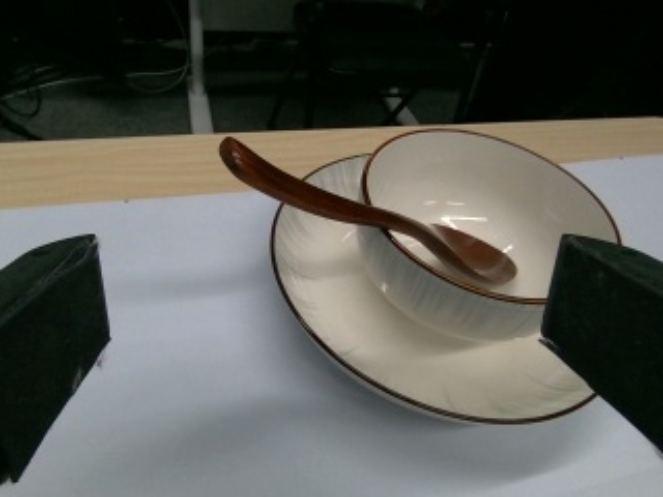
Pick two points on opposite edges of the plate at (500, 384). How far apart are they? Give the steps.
Real span ≈ 13.8 cm
Opposite edges: (271, 256), (555, 416)
Apparent span = √((555 − 271)² + (416 − 256)²) = 326 px
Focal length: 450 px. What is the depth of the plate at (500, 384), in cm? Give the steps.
Depth = focal length × real span ÷ apparent span = 450 × 13.8 ÷ 326 = 19.0 cm
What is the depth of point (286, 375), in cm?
21.1
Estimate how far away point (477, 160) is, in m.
0.24
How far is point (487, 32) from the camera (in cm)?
137.7
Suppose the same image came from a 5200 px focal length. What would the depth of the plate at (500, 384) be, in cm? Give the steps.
Depth = focal length × real span ÷ apparent span = 5200 × 13.8 ÷ 326 = 220.1 cm
